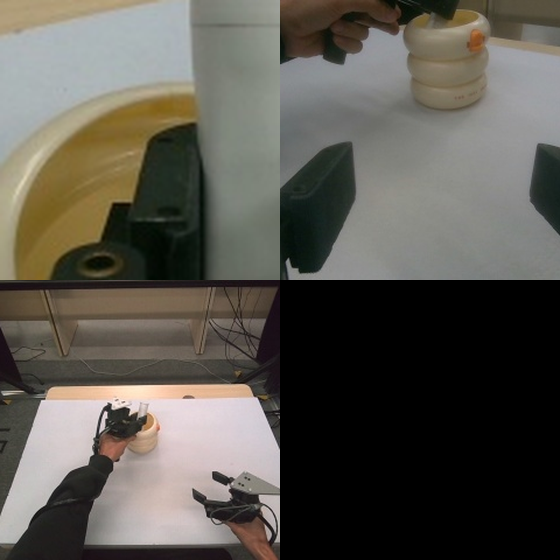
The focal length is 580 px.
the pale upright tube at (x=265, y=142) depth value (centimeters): 8.2
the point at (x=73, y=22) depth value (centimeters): 30.9
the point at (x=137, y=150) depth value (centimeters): 15.1
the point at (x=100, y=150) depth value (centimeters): 14.6
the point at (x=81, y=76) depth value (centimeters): 28.2
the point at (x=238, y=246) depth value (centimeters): 8.6
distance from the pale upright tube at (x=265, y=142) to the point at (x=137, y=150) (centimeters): 7.1
